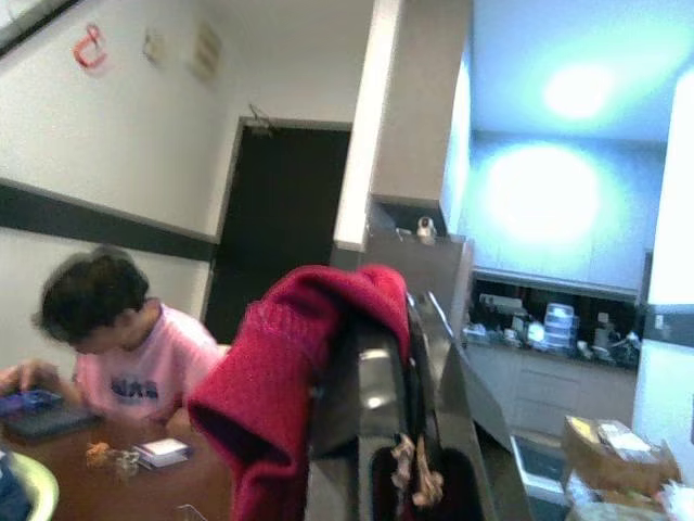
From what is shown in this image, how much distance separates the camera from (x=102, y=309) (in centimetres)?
89.8

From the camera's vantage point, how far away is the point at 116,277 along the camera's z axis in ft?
3.029

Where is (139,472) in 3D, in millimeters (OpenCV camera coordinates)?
(-364, 378, 748)

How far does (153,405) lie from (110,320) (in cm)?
24.5

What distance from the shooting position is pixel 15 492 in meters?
0.446

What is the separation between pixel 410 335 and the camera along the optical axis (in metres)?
0.084

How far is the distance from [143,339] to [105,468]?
314 mm

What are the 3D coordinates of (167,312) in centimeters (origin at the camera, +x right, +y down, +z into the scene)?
(-45.0, 14.2, 107.4)

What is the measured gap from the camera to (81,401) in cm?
106.3

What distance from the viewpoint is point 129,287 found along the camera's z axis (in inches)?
36.95

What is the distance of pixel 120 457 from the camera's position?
79.5cm

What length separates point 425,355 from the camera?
7.9 centimetres

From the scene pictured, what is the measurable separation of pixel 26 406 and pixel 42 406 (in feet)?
0.100

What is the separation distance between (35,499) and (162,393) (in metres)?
0.573

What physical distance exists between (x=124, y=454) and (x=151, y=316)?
30.0cm

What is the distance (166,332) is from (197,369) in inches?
4.82

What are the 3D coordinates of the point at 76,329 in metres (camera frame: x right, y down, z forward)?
(-0.559, 0.153, 0.884)

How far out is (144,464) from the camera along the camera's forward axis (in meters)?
0.783
